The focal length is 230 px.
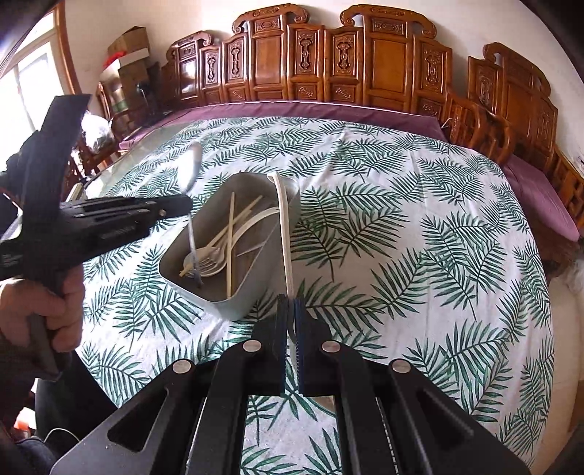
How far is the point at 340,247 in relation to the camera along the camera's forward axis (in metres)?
0.30

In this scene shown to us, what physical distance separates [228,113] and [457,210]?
1.21 m

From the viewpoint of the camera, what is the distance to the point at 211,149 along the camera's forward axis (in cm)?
53.6

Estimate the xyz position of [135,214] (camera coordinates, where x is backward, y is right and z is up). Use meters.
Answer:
(-0.119, -0.100, 0.021)

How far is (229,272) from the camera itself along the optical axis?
0.28m

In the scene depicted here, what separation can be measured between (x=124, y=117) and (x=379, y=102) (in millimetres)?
1779

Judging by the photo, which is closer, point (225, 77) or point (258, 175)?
point (258, 175)

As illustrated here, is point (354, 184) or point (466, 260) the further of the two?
point (354, 184)

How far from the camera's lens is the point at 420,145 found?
0.47 metres

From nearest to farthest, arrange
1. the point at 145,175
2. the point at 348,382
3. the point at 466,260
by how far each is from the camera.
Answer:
the point at 348,382 < the point at 466,260 < the point at 145,175

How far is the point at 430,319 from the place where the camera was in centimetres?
22.0

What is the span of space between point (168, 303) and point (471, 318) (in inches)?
15.80

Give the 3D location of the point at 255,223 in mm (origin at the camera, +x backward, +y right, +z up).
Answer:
(-337, -53, 35)

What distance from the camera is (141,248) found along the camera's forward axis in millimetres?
339

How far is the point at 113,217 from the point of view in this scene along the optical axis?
0.385ft

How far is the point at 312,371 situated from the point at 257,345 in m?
0.02

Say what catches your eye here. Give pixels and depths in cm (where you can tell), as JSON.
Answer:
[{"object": "grey rectangular bin", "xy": [219, 303], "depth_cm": 20.7}, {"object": "long white plastic utensil", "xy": [285, 234]}, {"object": "purple cushion", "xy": [310, 109], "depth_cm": 95.8}]

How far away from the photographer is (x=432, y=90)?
0.77m
